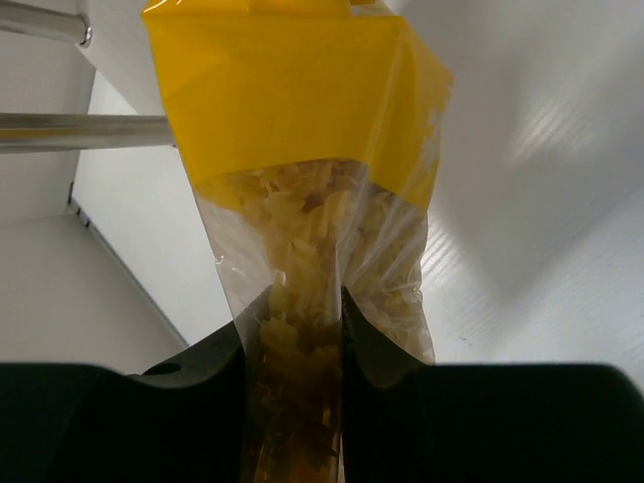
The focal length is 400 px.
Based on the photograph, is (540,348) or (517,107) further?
(540,348)

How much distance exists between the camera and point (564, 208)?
0.847 ft

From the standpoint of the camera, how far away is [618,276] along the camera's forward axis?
25.0 cm

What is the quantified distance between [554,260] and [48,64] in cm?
58.0

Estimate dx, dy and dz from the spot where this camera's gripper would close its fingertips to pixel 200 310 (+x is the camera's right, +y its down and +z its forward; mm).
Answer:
(-148, 66, 352)

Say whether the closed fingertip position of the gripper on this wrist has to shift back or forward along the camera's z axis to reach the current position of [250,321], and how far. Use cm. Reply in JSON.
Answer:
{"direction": "back", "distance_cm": 5.4}

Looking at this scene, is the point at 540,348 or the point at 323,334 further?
the point at 540,348

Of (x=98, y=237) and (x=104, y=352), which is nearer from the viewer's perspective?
(x=104, y=352)

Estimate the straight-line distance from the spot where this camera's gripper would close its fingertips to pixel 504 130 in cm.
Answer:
19.9

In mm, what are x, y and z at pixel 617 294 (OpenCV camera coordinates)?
(191, 32, 253)

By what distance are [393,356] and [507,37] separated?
0.256m

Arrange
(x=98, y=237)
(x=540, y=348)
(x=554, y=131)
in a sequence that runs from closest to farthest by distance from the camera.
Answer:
(x=554, y=131), (x=540, y=348), (x=98, y=237)

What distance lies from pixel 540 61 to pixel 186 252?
0.408m

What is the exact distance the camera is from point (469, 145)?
0.281 metres

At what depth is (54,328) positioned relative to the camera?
0.527 m

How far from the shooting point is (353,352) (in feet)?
0.270

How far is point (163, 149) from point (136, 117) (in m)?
0.165

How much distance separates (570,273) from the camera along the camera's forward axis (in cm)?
26.5

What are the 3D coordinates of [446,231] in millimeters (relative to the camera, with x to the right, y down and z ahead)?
(96, -10, 305)

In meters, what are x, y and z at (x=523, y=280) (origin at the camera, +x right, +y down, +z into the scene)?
(0.145, 0.025, 0.282)

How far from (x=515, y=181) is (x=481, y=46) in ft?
0.306

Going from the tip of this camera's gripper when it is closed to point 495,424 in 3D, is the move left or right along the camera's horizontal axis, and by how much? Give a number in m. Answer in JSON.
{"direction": "right", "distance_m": 0.020}

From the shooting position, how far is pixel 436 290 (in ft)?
1.052

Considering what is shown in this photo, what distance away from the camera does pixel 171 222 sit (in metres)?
0.490

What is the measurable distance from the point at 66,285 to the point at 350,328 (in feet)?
2.019

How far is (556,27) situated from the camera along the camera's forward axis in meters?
0.237

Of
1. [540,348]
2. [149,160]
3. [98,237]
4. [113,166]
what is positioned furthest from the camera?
[98,237]
